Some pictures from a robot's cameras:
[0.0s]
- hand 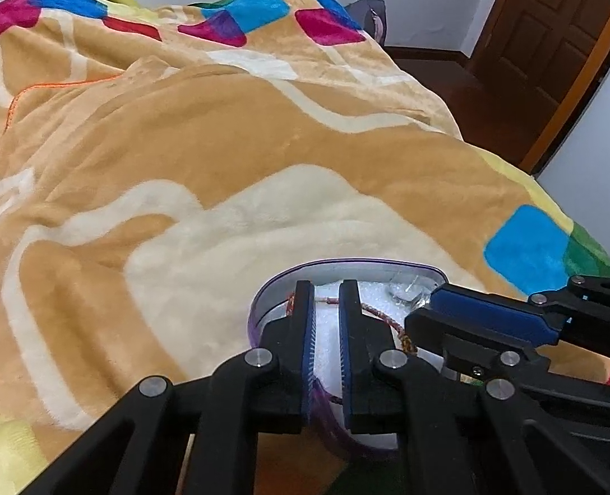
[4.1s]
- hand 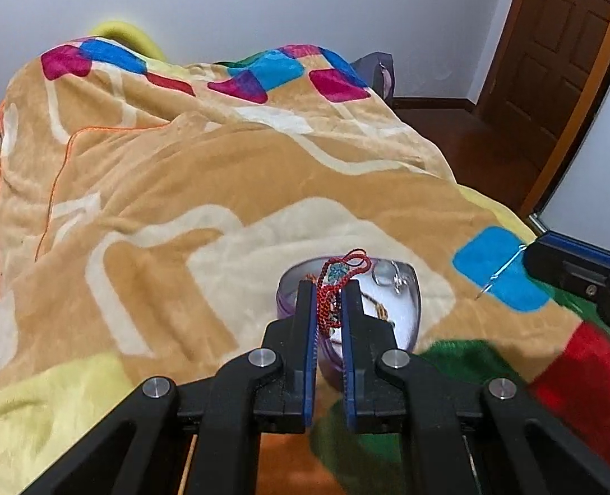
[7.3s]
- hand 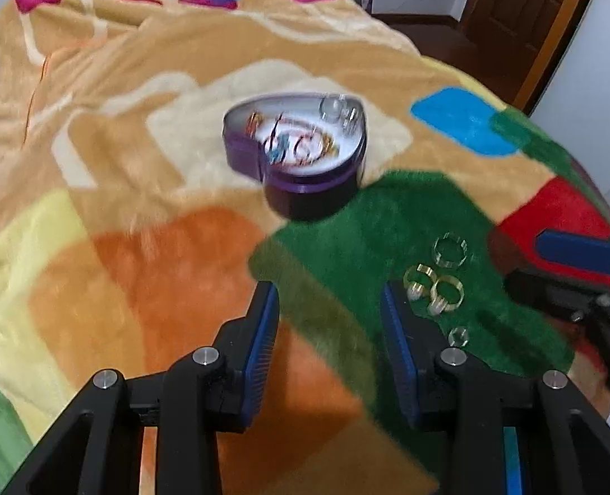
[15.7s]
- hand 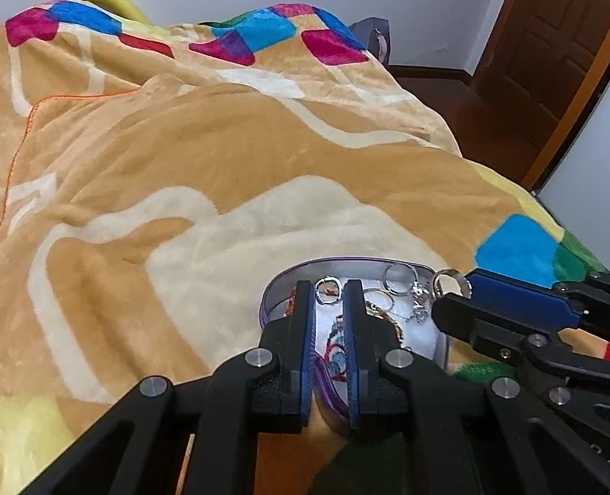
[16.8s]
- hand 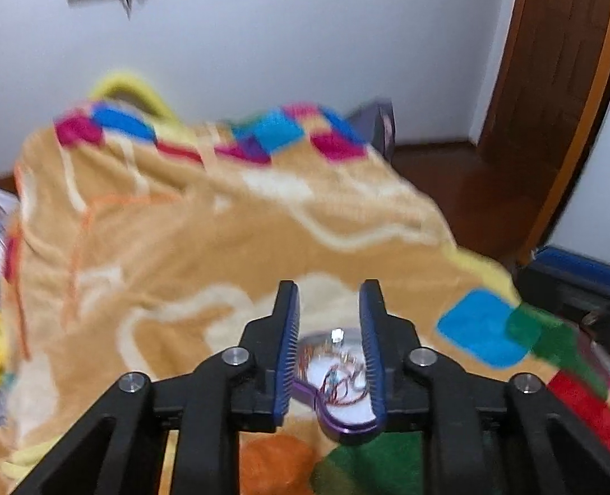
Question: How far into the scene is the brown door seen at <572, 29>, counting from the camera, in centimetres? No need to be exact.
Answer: 110 centimetres

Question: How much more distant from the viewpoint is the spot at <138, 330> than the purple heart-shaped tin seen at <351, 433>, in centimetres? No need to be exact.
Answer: 6 centimetres

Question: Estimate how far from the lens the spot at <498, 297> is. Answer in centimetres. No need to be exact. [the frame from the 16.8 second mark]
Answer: 36 centimetres

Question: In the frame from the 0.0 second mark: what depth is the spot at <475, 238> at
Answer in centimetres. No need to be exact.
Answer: 22 centimetres

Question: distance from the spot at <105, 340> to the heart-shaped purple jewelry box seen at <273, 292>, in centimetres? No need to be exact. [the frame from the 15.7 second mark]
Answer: 10 centimetres

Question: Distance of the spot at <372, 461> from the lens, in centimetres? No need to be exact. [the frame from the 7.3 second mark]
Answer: 12 centimetres

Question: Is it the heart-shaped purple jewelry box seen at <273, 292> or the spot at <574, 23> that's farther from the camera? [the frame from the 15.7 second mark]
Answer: the spot at <574, 23>

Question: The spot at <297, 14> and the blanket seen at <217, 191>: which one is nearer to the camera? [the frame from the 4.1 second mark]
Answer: the blanket seen at <217, 191>

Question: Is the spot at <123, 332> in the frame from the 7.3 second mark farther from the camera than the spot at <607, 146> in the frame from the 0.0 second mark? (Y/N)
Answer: N

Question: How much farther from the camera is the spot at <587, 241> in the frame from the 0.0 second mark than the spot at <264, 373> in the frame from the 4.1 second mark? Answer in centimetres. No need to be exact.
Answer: 17 centimetres

